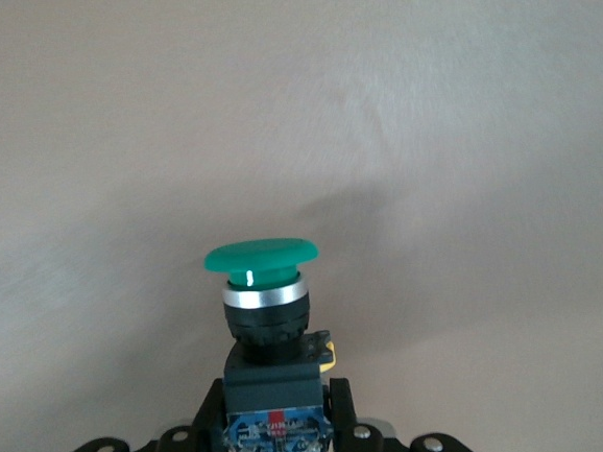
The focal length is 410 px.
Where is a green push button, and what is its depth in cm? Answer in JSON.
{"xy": [259, 263], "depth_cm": 13.4}
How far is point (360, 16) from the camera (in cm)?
17.3
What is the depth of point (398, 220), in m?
0.190
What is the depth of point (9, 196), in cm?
18.6
